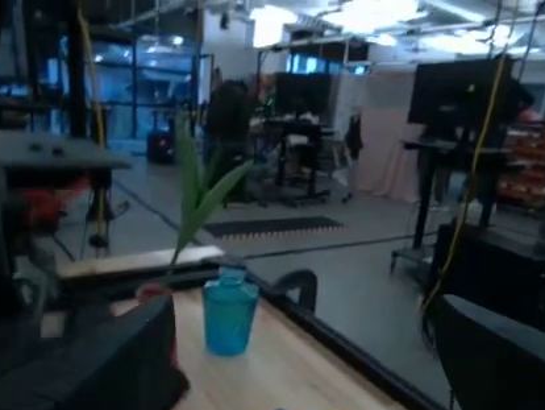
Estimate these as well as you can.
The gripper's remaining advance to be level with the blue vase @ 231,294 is 13.9 in.
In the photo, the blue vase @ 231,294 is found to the left of the gripper.
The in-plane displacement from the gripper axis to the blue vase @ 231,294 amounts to 2.2 in left and 7.2 in down.
